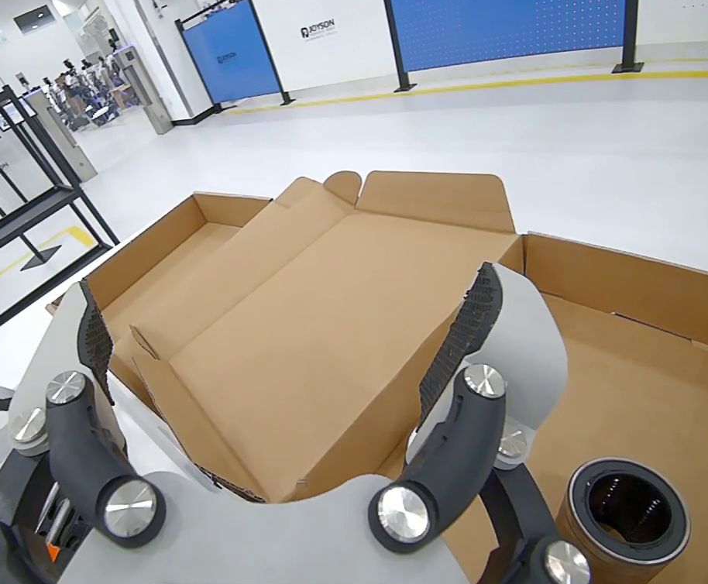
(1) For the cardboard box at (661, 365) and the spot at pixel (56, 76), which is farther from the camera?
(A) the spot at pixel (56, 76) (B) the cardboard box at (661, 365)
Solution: A
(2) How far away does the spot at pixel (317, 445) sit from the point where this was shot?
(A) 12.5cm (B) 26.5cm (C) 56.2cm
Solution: B
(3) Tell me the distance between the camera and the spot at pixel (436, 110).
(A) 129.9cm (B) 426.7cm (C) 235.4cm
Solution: C
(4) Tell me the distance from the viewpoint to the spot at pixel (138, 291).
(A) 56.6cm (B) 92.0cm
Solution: A
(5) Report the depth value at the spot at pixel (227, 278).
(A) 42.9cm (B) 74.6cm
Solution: A
